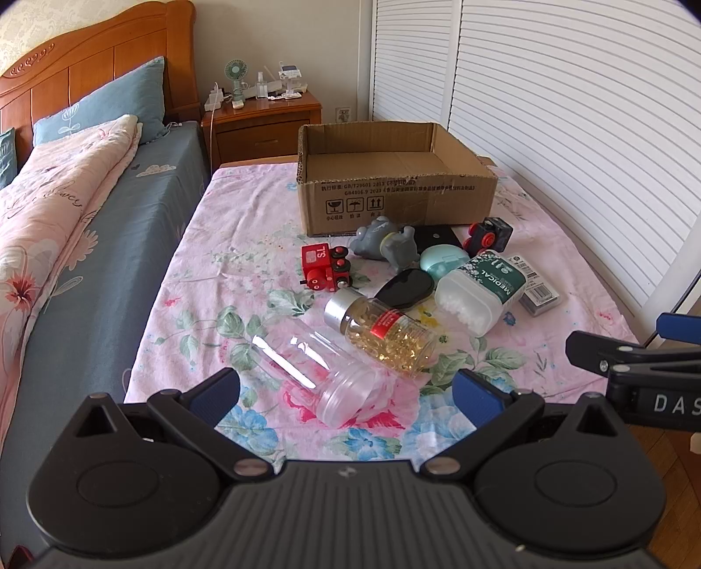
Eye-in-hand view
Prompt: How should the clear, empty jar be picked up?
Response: Gently, around its sides, without squeezing hard

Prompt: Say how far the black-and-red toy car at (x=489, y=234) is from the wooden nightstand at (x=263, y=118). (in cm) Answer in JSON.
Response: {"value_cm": 107.8}

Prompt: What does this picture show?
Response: A gripper is held over a table with a pink floral cloth, on which there are jars, small toys, a few cases and an open cardboard box, with a bed to the left and white slatted doors to the right.

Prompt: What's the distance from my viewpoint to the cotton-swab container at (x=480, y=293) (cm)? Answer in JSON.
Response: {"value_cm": 27.5}

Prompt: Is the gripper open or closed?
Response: Open

